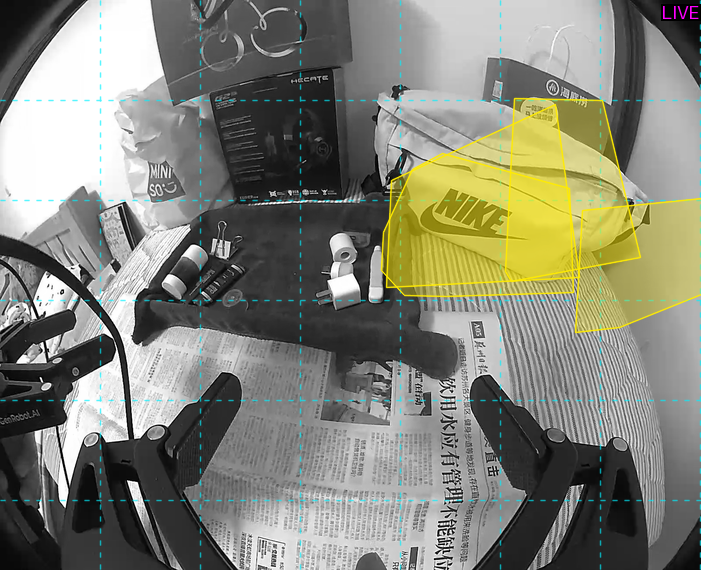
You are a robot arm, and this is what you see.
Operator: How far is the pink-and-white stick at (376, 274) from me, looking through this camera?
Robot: The depth of the pink-and-white stick at (376, 274) is 30.5 cm.
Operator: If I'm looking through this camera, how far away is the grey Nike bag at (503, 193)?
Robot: The range from the camera to the grey Nike bag at (503, 193) is 26.3 cm.
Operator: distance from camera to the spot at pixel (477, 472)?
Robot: The spot at pixel (477, 472) sits 16.9 cm from the camera.
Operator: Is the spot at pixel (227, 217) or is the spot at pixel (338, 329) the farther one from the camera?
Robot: Of the spot at pixel (227, 217) and the spot at pixel (338, 329), the one farther from the camera is the spot at pixel (227, 217).
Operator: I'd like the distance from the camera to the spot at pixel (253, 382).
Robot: Seen from the camera, the spot at pixel (253, 382) lies at a depth of 24.2 cm.
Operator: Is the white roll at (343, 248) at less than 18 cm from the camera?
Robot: Nope.
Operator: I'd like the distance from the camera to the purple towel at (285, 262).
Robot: The depth at the purple towel at (285, 262) is 34.3 cm.
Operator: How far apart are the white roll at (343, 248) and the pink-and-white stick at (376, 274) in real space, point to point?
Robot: The 3D distance between the white roll at (343, 248) and the pink-and-white stick at (376, 274) comes to 5.1 cm.
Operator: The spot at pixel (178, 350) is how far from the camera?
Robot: The estimated depth of the spot at pixel (178, 350) from the camera is 26.6 cm.
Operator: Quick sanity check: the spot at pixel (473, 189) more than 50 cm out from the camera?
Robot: Nope.
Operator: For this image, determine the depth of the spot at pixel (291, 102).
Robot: The depth of the spot at pixel (291, 102) is 31.8 cm.
